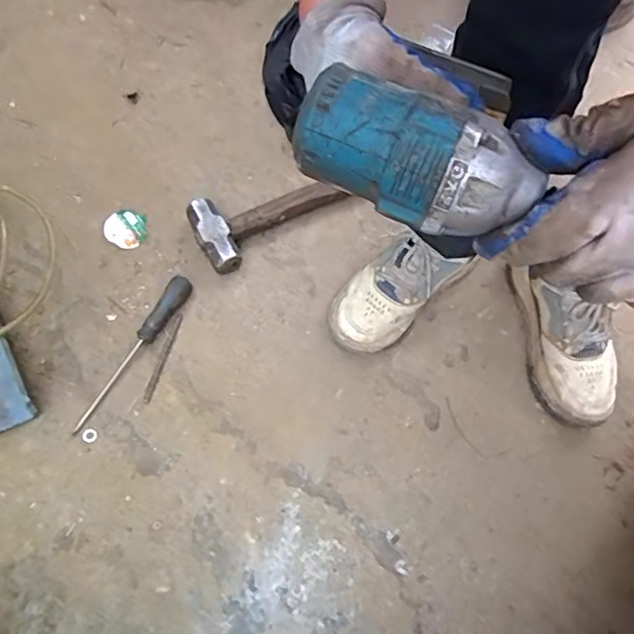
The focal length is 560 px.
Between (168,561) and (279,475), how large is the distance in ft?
0.521

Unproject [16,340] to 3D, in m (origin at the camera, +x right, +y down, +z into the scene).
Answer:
(-0.389, 0.030, 0.722)

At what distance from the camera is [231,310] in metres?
0.807

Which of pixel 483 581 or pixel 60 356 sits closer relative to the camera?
pixel 483 581

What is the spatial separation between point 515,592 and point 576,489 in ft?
0.529

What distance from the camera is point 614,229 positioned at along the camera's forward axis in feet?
0.760

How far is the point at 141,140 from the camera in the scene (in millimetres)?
902

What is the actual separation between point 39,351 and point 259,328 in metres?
0.289

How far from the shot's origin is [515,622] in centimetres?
64.2

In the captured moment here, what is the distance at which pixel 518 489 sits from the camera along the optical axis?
2.375 feet

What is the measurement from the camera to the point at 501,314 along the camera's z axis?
2.762ft

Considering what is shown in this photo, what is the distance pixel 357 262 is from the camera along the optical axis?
866mm

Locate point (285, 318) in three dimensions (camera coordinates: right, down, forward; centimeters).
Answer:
(-4.6, 0.2, 81.0)

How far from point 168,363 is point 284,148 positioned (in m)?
0.416

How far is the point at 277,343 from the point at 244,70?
518mm

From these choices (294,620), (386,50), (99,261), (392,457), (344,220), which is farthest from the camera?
(344,220)

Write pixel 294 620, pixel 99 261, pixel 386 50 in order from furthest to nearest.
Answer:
pixel 99 261
pixel 294 620
pixel 386 50

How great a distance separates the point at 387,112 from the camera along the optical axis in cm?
26.2

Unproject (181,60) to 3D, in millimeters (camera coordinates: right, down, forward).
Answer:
(-239, -451, 981)

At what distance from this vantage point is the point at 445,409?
76.3 cm

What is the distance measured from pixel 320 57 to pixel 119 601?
1.876 ft

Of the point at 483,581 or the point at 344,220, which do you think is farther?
the point at 344,220

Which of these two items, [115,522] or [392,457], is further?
[392,457]
